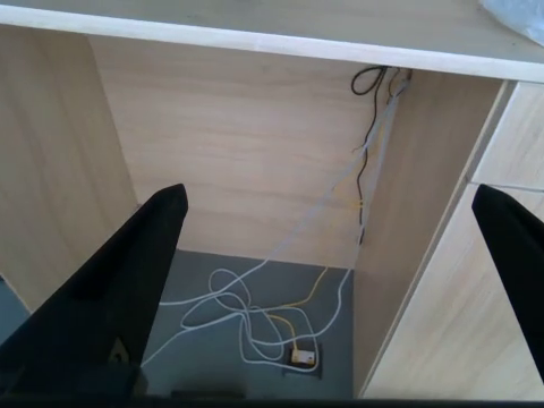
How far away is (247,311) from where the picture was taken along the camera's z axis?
1.194 meters

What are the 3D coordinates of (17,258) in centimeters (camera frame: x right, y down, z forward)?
(-49.8, 10.8, 77.7)

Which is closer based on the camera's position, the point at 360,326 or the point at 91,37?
the point at 91,37

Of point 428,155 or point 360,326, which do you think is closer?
point 428,155

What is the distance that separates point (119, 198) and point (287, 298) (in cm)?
59.4

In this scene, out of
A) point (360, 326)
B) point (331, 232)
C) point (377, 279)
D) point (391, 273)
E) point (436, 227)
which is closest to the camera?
point (436, 227)

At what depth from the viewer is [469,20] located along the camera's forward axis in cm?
41.7

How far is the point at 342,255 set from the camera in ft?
4.181

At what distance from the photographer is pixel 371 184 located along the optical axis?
1.041 meters

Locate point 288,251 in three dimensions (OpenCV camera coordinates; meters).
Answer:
(0.059, 0.164, 1.300)

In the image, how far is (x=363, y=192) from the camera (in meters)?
1.067

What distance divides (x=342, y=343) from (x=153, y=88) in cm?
89.1

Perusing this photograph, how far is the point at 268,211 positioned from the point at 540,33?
0.890 metres

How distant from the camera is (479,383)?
794 mm

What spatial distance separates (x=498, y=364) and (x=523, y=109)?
0.598m

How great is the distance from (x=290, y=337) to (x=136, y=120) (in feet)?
2.495

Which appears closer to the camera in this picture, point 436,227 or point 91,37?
point 436,227

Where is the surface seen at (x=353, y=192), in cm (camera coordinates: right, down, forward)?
(24.0, -3.5, 108.6)

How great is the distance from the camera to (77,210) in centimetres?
93.1

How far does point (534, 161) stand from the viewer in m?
0.406

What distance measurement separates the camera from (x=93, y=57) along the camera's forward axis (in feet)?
3.019

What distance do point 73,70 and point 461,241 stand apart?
862 millimetres

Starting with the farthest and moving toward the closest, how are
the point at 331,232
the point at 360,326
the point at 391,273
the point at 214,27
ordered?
the point at 331,232
the point at 360,326
the point at 391,273
the point at 214,27
